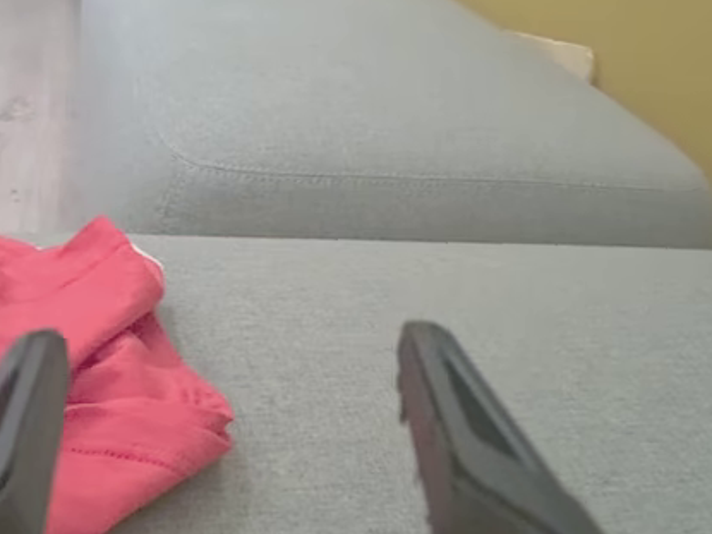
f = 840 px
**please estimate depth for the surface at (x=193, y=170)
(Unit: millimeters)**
665 mm.

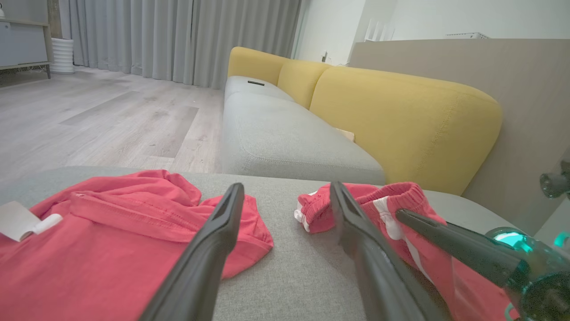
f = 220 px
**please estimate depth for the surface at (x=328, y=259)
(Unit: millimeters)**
282 mm.

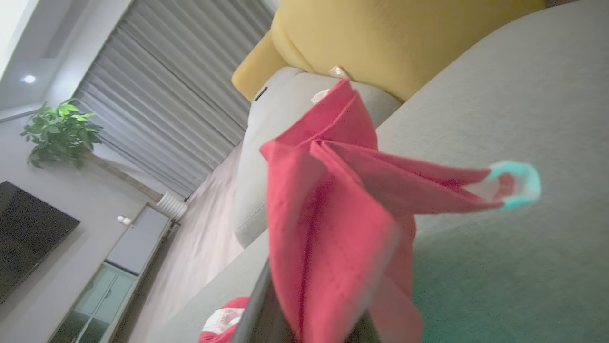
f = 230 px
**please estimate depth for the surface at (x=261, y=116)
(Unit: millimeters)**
1176 mm.

